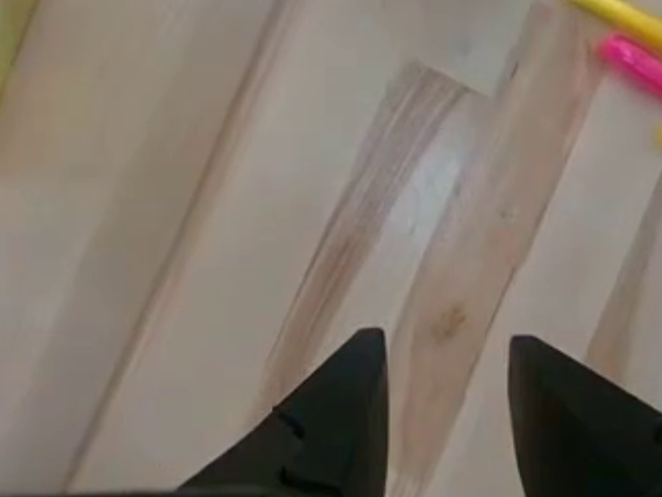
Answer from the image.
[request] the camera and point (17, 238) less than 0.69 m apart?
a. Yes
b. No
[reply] a
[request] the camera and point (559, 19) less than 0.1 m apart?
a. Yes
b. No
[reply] b
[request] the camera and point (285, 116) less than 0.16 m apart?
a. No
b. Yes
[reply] a
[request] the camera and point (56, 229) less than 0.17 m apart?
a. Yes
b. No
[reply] b
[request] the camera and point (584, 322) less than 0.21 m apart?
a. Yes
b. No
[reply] b
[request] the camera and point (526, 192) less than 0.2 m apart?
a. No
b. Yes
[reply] a
